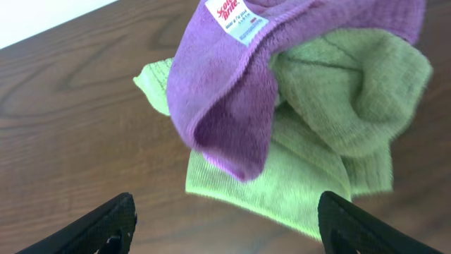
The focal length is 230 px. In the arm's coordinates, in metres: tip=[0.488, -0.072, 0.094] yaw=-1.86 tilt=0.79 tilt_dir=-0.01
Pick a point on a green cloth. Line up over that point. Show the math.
Green cloth: at (353, 76)
Spot straight below the gripper: (254, 206)
Gap right in the image: about 0.079 m
Gap up in the image: about 0.090 m
Image right, in the arm's axes = (cos(yaw), sin(yaw)) = (cos(-1.86), sin(-1.86)) = (-0.285, -0.958)
Image up, in the arm's axes = (-sin(yaw), cos(yaw)) = (0.958, -0.285)
Move = gap right * image right + gap up * image up = 0.079 * (-0.285, -0.958) + 0.090 * (0.958, -0.285) = (0.064, -0.101) m
Target = tip + move = (0.488, -0.072) + (0.064, -0.101) = (0.552, -0.173) m
Length of the move = sqrt(0.064^2 + (-0.101)^2) = 0.120 m
Lined up to begin with (within 0.02 m)? 0.120 >= 0.02, so no
